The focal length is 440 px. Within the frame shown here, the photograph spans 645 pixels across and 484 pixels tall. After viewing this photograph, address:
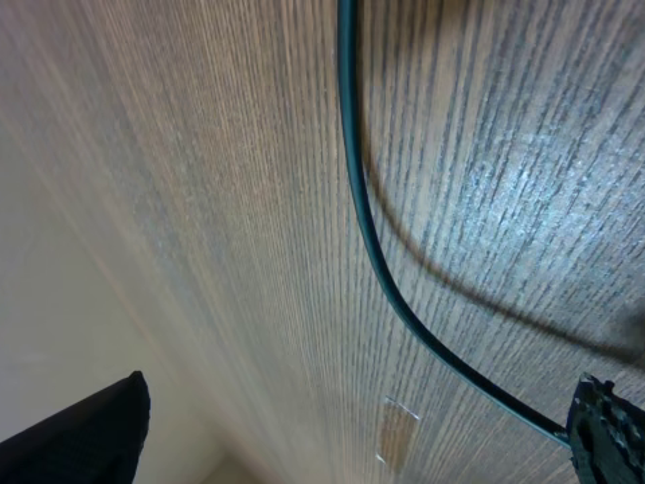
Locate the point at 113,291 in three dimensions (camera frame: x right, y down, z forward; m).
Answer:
(-0.237, 0.056, 0.518)

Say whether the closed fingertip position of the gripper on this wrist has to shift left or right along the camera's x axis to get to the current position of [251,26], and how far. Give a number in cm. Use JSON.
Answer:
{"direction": "left", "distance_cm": 2.5}

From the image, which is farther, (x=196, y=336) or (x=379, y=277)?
(x=196, y=336)

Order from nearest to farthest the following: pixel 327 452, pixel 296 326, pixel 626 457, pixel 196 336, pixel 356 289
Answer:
pixel 626 457 → pixel 356 289 → pixel 296 326 → pixel 327 452 → pixel 196 336

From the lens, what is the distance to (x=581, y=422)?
0.085m

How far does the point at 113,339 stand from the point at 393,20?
1.832 ft

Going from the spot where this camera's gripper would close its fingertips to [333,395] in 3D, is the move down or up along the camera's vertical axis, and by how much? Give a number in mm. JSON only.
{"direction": "down", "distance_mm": 49}

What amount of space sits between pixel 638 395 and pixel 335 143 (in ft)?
0.313

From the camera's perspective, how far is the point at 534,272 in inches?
3.73

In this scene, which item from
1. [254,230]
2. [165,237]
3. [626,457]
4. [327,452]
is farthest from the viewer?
[327,452]

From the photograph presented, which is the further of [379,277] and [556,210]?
[379,277]

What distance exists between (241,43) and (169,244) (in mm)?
177

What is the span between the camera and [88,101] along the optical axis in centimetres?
21.7

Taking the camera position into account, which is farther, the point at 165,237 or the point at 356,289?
the point at 165,237

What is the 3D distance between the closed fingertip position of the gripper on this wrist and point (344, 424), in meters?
0.176

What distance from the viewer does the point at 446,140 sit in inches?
3.55

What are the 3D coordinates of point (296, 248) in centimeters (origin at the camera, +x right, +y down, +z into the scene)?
(-0.9, 0.2, 16.4)

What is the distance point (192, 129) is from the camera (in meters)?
0.163

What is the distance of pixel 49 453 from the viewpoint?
0.226ft

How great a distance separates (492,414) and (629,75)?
4.60 inches

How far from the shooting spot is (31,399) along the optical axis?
50.0cm

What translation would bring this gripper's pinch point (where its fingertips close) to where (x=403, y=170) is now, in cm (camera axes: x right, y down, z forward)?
(1.2, -5.2, 0.9)

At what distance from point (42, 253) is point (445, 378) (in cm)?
42.2

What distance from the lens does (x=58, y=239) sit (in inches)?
17.35

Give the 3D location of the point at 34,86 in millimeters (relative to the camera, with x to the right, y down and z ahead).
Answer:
(-163, -88, 261)

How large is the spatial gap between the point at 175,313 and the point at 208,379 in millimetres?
128

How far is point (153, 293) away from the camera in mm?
390
